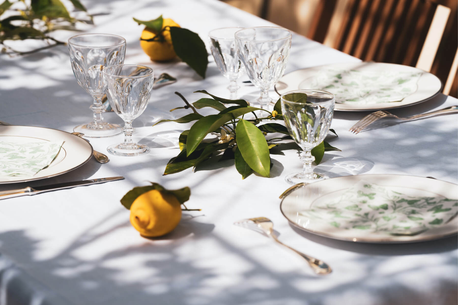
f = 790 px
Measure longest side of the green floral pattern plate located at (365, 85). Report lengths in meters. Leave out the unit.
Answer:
0.268
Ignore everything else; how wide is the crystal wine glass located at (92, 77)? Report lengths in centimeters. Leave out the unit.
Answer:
7.5
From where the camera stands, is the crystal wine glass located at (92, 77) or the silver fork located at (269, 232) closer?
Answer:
silver fork
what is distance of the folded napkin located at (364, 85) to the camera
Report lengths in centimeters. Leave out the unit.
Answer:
131.0
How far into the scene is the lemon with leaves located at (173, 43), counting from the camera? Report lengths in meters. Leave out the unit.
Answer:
1.396
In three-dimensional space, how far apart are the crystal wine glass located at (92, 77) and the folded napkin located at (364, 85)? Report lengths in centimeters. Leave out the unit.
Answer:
44.6
